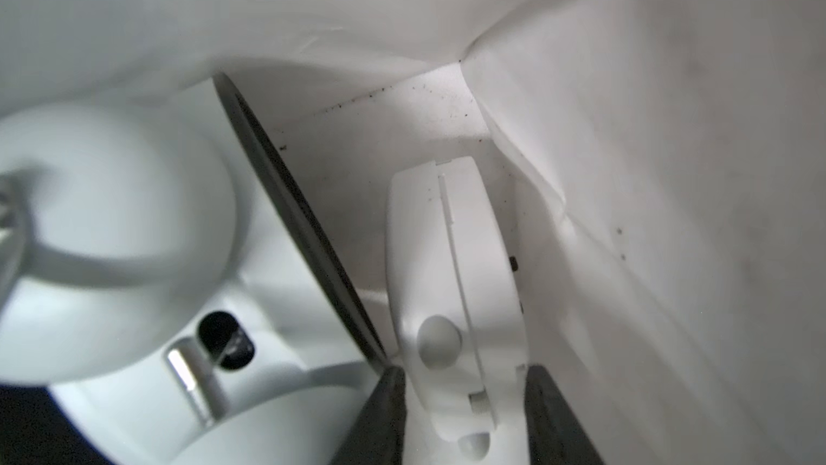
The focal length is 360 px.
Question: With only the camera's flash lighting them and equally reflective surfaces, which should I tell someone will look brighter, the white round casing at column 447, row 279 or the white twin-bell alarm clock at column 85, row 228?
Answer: the white twin-bell alarm clock

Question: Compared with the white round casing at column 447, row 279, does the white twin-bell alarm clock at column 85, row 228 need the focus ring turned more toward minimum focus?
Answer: yes

